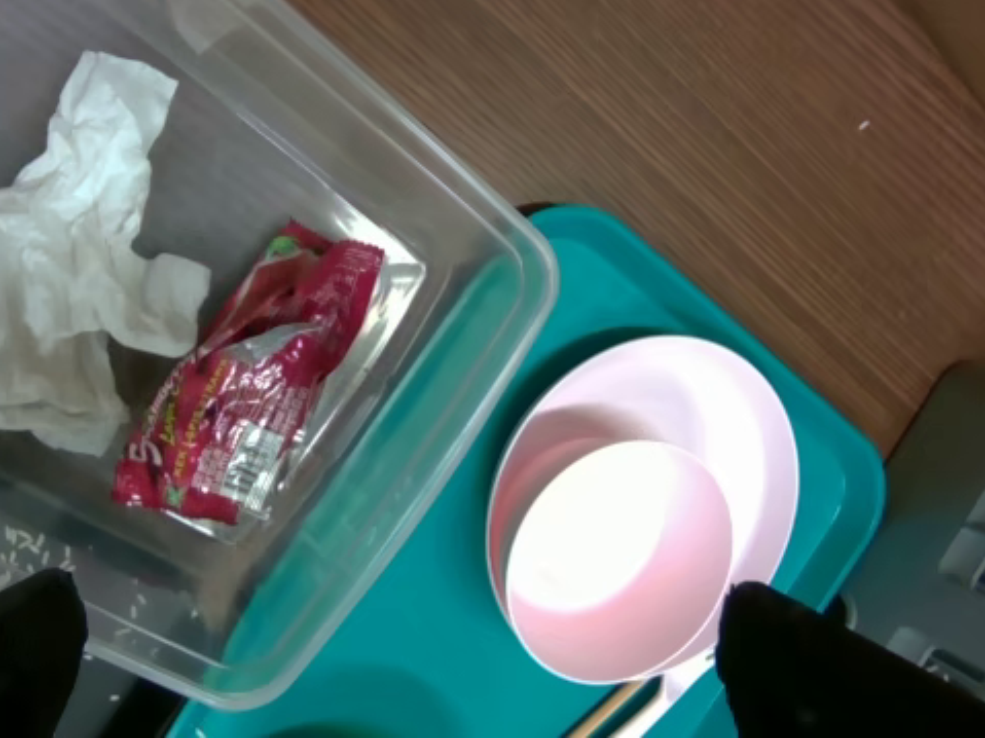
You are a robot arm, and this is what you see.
[request] How far left or right should I steer the arm to line up with the teal tray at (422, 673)? [millimetres] Digits only. Use signs: + is right.
[reply] 11
[request] Distance of the teal tray from the lens? [millimetres] Digits only.
[reply] 345
[request] Sideways distance, fingertips to the white napkin at (52, 286)? [millimetres] Digits only. Use signs: + is right.
[reply] -127
[request] Where's the shiny red snack wrapper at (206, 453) relative to the claw, left or right?
[reply] left
[request] As viewed from the wrist camera, by how much is the teal tray above or below the gripper's line? [millimetres] Digits only. Use signs: + is up.
[reply] -221
[request] If the hand keeps moving straight where it points, how far until the fingertips are level with the shiny red snack wrapper? [millimetres] Digits only.
[reply] 143
[request] Along the tool's pointing axis, how far past the tip is the white napkin at (52, 286)? [millimetres] Digits only.
[reply] 159
